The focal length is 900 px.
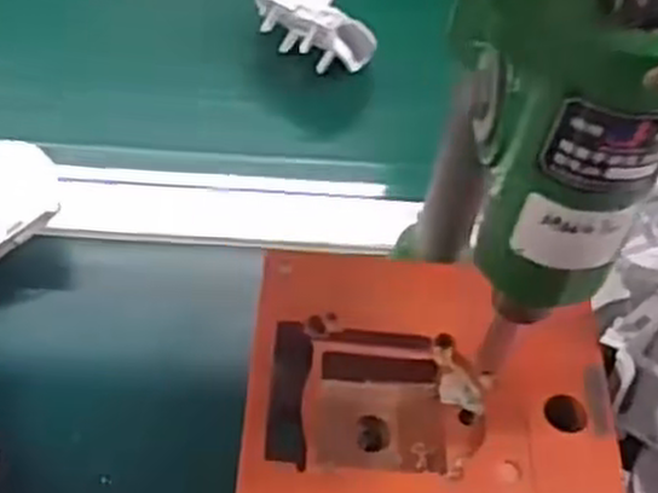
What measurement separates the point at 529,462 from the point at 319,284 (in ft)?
0.39

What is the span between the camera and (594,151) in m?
0.24

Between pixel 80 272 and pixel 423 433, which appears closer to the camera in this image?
pixel 423 433

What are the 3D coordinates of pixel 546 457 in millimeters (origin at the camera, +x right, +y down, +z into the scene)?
(86, 84, 366)

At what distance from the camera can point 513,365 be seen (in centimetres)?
39.6

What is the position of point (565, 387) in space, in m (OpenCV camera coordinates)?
(0.099, 0.059, 0.386)

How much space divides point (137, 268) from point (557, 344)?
0.806ft

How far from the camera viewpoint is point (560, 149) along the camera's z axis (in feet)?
0.80

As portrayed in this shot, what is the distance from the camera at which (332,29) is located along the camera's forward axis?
0.56 m

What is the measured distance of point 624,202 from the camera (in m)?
0.26

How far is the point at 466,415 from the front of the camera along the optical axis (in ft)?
1.28

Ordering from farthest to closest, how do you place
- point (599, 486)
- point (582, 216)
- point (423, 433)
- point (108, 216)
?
point (108, 216) > point (423, 433) > point (599, 486) > point (582, 216)

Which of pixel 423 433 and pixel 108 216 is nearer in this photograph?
pixel 423 433

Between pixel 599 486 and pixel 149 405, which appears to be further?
pixel 149 405

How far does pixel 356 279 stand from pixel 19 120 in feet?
2.52

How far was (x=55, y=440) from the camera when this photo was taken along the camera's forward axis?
0.43 meters

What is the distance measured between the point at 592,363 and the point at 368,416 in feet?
0.33

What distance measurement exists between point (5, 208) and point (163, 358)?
0.12 m

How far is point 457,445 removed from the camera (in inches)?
14.76

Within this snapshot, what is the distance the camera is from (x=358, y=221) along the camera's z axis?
0.54m

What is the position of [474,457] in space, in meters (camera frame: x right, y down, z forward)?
(0.058, 0.084, 0.367)

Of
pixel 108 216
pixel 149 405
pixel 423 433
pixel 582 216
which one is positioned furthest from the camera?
pixel 108 216
